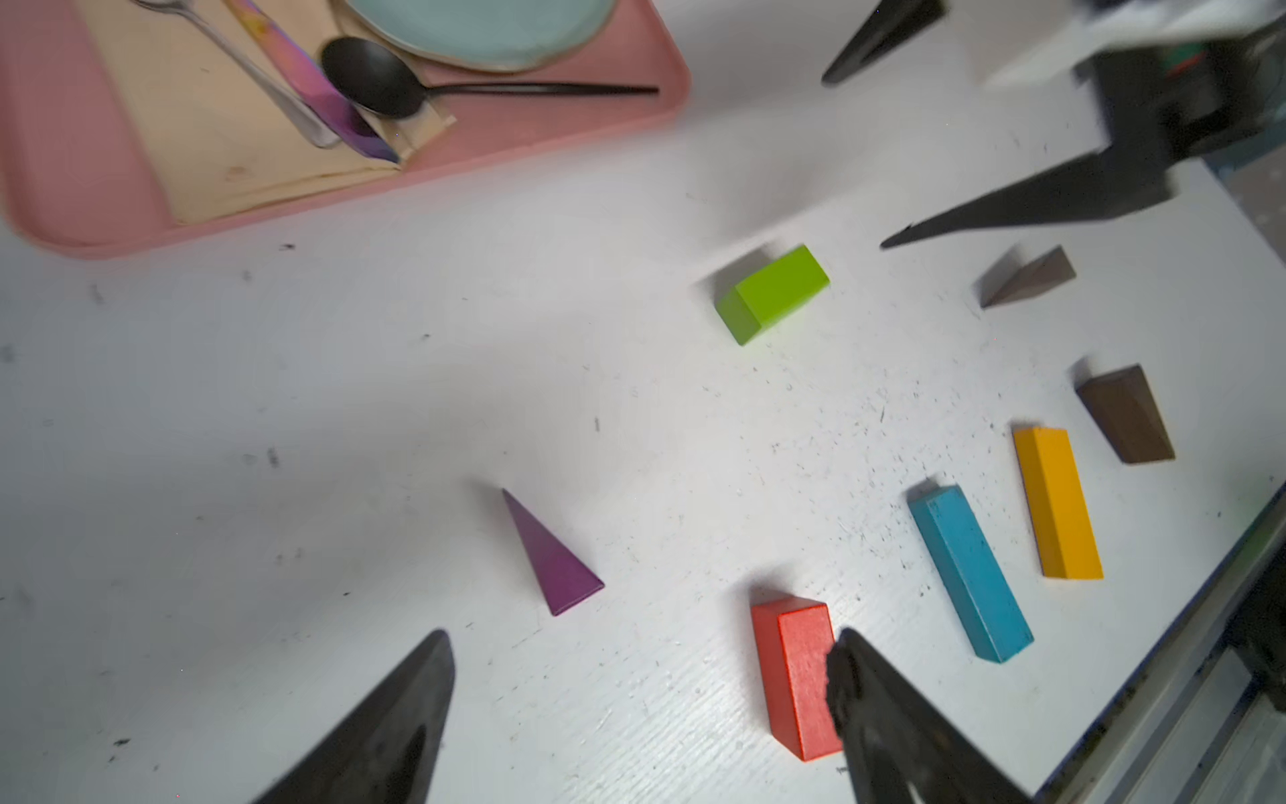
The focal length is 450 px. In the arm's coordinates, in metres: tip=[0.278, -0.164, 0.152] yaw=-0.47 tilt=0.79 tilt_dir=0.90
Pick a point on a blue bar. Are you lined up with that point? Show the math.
Blue bar: pixel (971, 573)
Going straight down, the gripper lands at: (589, 591)
Offset right in the picture ≈ 0.224 m
Offset up in the picture ≈ 0.004 m
Picture right, in the arm's axes = (cos(yaw), sin(yaw)) = (cos(-0.47), sin(-0.47)) = (0.892, -0.453)
Picture up, in the arm's axes = (-sin(yaw), cos(yaw)) = (0.453, 0.892)
Move = offset right × picture right + offset up × picture up = 0.224 × (0.892, -0.453) + 0.004 × (0.453, 0.892) = (0.202, -0.098) m
New position = tip + move = (0.278, -0.164) + (0.202, -0.098) = (0.480, -0.262) m
Distance to move = √(0.202² + (-0.098)²) = 0.225 m
Lined up (within 0.02 m)? 0.225 ≥ 0.02, so no
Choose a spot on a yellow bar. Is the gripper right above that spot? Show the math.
Yellow bar: pixel (1055, 498)
Going straight down, the gripper lands at: (589, 591)
Offset right in the picture ≈ 0.301 m
Offset up in the picture ≈ 0.046 m
Picture right, in the arm's axes = (cos(yaw), sin(yaw)) = (cos(-0.47), sin(-0.47)) = (0.892, -0.453)
Picture up, in the arm's axes = (-sin(yaw), cos(yaw)) = (0.453, 0.892)
Move = offset right × picture right + offset up × picture up = 0.301 × (0.892, -0.453) + 0.046 × (0.453, 0.892) = (0.289, -0.095) m
New position = tip + move = (0.278, -0.164) + (0.289, -0.095) = (0.567, -0.259) m
Distance to move = √(0.289² + (-0.095)²) = 0.304 m
Lined up (within 0.02 m)? 0.304 ≥ 0.02, so no
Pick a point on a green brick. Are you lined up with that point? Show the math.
Green brick: pixel (770, 294)
Going straight down, the gripper lands at: (589, 591)
Offset right in the picture ≈ 0.102 m
Offset up in the picture ≈ 0.152 m
Picture right, in the arm's axes = (cos(yaw), sin(yaw)) = (cos(-0.47), sin(-0.47)) = (0.892, -0.453)
Picture up, in the arm's axes = (-sin(yaw), cos(yaw)) = (0.453, 0.892)
Move = offset right × picture right + offset up × picture up = 0.102 × (0.892, -0.453) + 0.152 × (0.453, 0.892) = (0.160, 0.089) m
New position = tip + move = (0.278, -0.164) + (0.160, 0.089) = (0.438, -0.075) m
Distance to move = √(0.160² + 0.089²) = 0.183 m
Lined up (within 0.02 m)? 0.183 ≥ 0.02, so no
